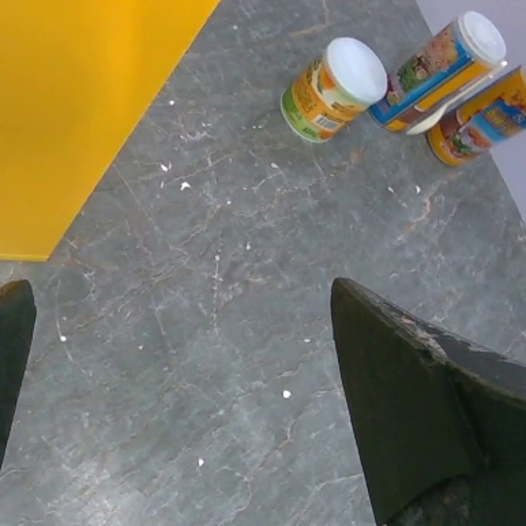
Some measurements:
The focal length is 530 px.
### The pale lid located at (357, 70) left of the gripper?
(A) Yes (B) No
B

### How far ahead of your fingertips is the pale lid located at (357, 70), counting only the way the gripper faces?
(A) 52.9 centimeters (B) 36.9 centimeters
B

